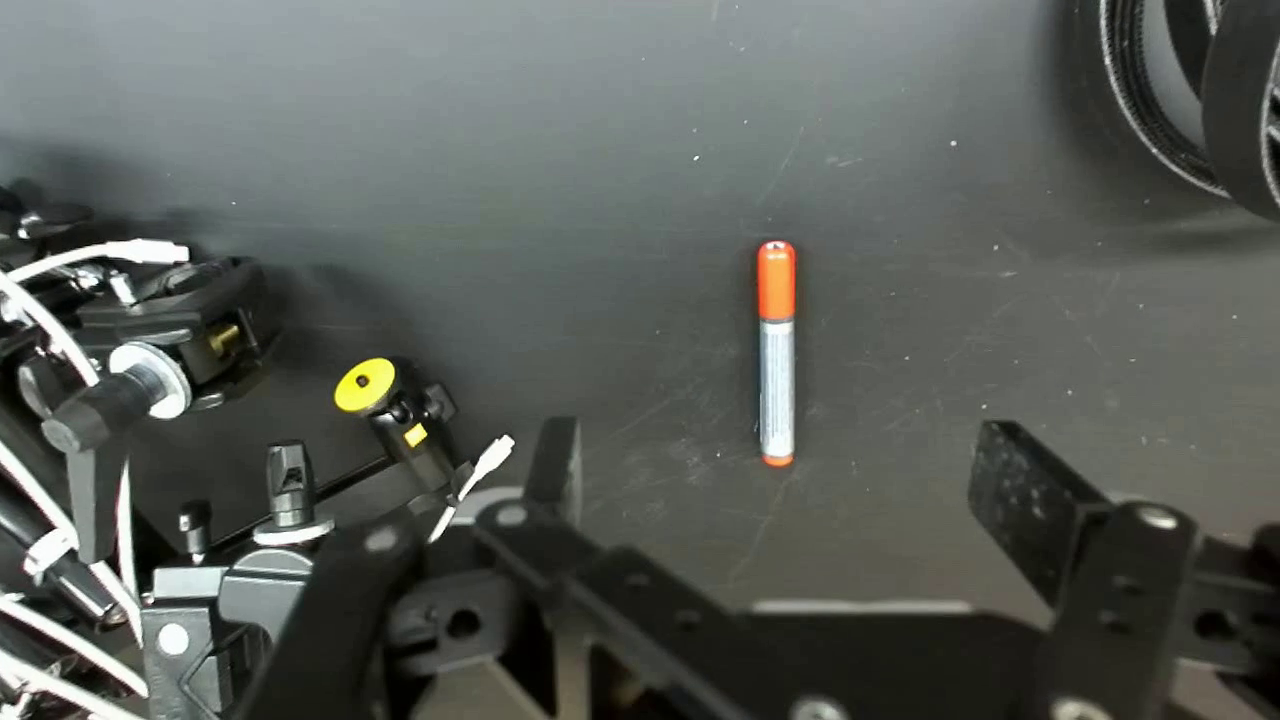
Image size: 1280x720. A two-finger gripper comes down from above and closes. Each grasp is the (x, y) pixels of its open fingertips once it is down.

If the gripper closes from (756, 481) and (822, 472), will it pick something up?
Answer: No

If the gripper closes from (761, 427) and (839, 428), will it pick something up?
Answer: No

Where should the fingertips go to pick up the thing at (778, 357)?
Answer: [[739, 357], [810, 353]]

